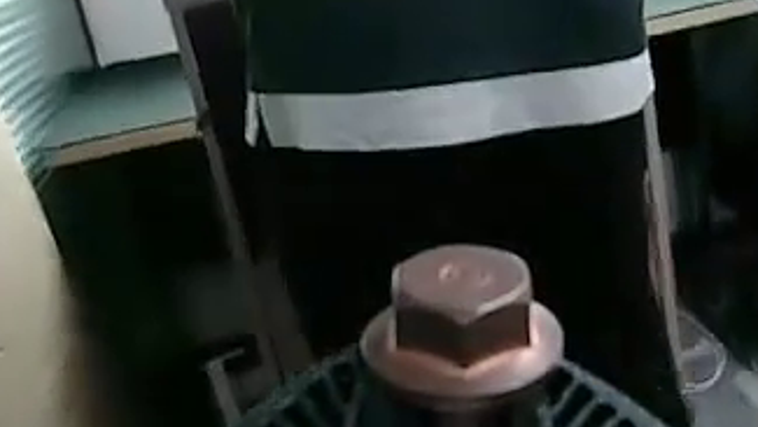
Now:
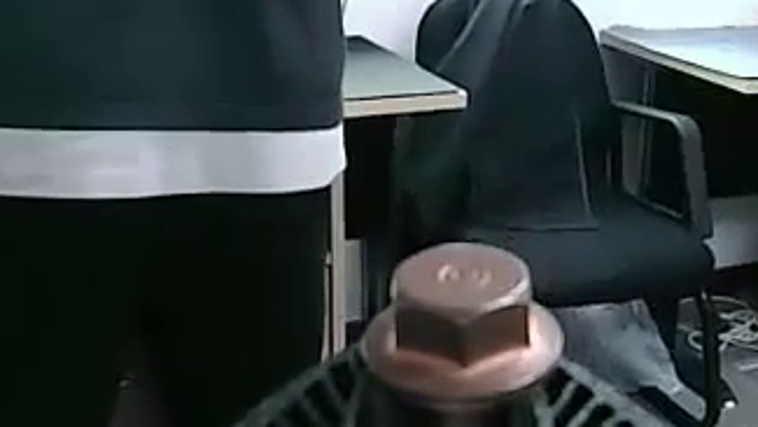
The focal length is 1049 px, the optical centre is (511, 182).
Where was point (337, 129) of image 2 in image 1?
[643, 54]
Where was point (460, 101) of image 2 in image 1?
[757, 4]
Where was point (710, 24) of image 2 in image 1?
out of view
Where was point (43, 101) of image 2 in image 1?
[390, 66]
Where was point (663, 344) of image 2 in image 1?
out of view
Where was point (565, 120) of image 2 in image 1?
out of view
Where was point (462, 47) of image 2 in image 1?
out of view
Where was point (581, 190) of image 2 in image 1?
out of view
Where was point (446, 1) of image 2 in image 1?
out of view
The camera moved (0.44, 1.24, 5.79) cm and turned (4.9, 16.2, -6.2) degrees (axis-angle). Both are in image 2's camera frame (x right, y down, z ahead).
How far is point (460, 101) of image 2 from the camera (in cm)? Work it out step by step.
In image 1: (757, 4)
Lens distortion: small
Without the rotation = (757, 4) rotated by (-4.9, -16.2, 6.2) degrees = (468, 110)
Shift in y = 110 − 101 = 9 px, too small to triangulate
Depth by eye ≈ 179.2 cm
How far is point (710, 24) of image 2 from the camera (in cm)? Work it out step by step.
In image 1: out of view, so can't triangulate
Depth by eye ≈ 271.5 cm
